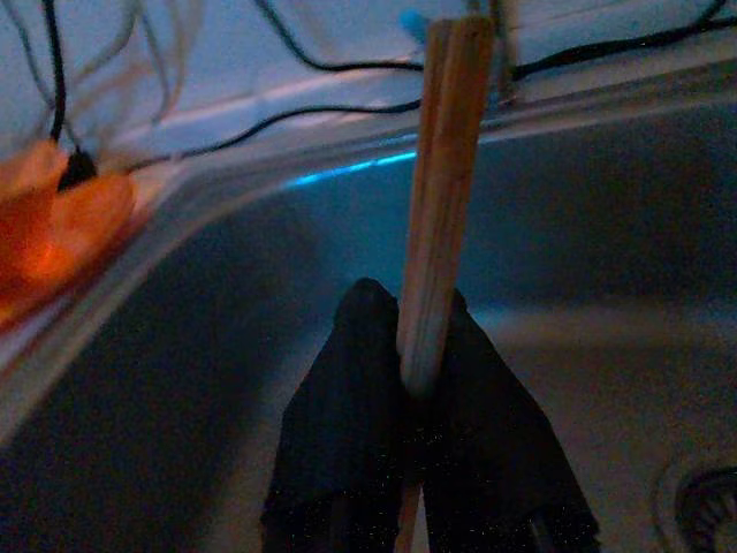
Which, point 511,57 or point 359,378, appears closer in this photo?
point 359,378

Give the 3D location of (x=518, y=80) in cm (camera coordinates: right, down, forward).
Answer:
(11.1, -14.2, 33.8)

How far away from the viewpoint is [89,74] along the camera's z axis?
385 millimetres

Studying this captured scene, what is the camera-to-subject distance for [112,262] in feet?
0.964

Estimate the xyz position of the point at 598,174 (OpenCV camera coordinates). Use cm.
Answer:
(14.1, -6.1, 28.1)

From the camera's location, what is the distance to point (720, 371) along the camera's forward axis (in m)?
0.304

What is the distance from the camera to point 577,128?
27.2 cm

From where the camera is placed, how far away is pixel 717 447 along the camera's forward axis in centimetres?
27.9

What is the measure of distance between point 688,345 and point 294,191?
29.5 cm

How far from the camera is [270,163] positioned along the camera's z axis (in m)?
0.355

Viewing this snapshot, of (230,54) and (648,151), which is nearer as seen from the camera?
(648,151)

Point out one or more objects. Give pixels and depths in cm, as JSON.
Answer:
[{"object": "wooden stick", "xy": [441, 173], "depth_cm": 6.5}]

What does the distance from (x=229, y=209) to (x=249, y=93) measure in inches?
4.71

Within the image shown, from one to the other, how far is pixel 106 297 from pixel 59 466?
91 mm

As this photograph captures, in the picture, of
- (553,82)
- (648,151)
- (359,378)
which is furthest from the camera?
(553,82)

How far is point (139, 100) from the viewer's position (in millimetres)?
402

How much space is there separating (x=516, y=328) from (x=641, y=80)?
0.613ft

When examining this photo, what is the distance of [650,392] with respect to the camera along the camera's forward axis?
0.312 m
